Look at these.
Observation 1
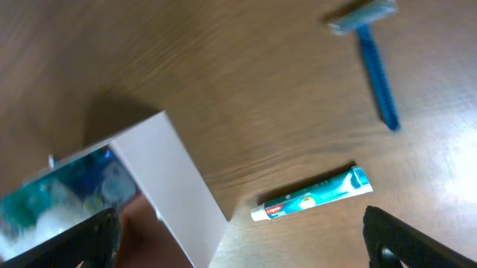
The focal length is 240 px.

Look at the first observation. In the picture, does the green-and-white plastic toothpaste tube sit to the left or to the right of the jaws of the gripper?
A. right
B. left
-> A.
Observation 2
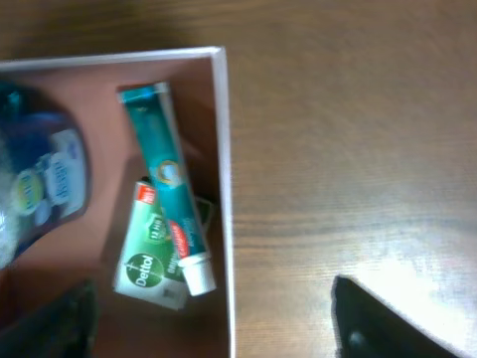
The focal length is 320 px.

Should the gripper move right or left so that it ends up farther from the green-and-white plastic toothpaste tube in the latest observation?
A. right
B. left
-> A.
